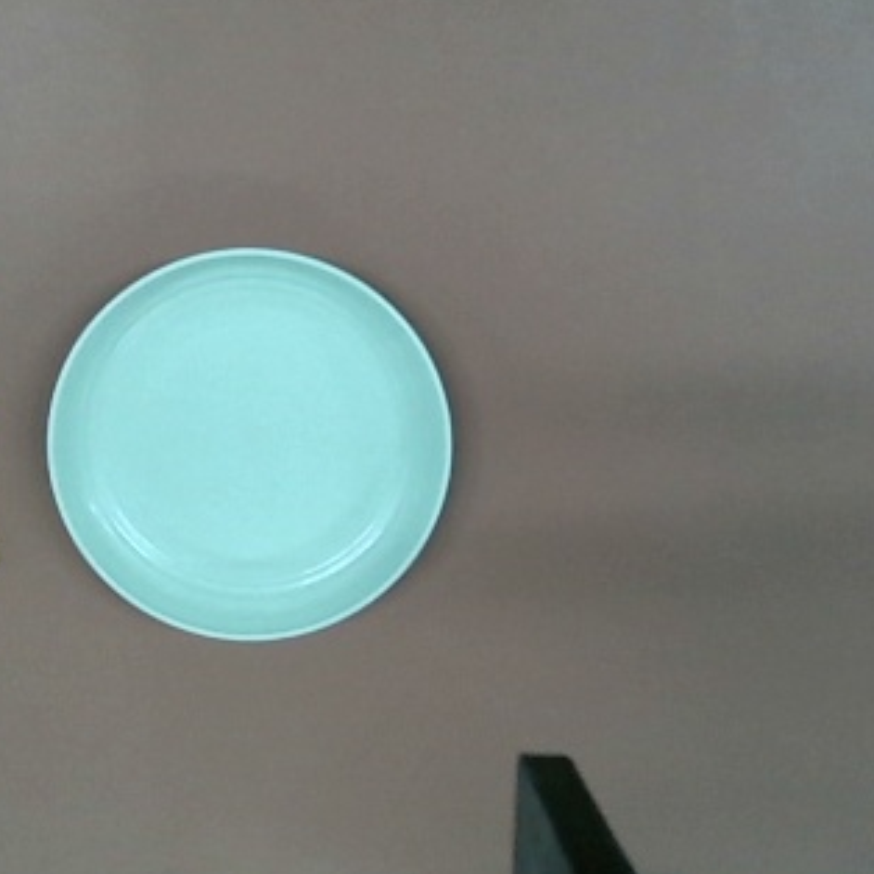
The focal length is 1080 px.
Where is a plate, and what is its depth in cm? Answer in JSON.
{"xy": [251, 421], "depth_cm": 54.8}
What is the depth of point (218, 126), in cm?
52.3
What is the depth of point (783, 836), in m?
0.591
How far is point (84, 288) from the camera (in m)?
0.541
